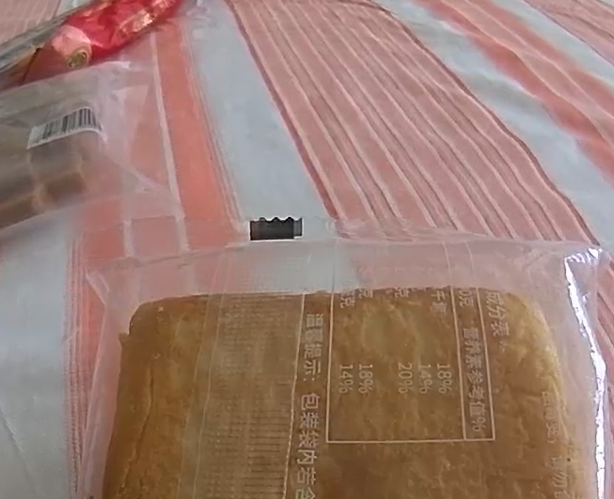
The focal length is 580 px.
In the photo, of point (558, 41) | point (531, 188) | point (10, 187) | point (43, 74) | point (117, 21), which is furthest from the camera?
point (558, 41)

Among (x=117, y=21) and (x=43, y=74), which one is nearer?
(x=43, y=74)

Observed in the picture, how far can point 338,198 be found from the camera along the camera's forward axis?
0.19 meters

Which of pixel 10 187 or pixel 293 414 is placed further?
pixel 10 187

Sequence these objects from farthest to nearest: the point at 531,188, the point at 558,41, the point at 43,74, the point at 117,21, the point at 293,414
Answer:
1. the point at 558,41
2. the point at 117,21
3. the point at 43,74
4. the point at 531,188
5. the point at 293,414

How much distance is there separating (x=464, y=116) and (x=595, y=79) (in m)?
0.10

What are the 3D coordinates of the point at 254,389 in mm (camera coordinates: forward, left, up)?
(88, 8, -22)

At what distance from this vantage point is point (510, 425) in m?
0.08

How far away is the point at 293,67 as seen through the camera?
25.7 cm

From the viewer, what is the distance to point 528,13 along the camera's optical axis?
0.33 m

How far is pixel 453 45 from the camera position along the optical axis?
0.28m

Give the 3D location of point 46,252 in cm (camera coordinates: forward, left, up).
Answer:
(17.4, 8.3, 0.2)

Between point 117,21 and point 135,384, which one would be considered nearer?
point 135,384

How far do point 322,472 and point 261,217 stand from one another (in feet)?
0.36

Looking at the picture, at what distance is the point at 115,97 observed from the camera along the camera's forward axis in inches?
8.78

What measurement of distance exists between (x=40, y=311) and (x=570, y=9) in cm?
36.3

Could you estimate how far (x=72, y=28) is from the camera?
24.7 centimetres

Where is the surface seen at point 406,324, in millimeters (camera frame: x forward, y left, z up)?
(94, -16, -12)

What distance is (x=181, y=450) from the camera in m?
0.08

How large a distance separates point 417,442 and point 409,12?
0.945ft

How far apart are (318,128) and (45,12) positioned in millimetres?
259

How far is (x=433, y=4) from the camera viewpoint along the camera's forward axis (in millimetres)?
325

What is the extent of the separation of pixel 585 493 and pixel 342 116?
0.17m
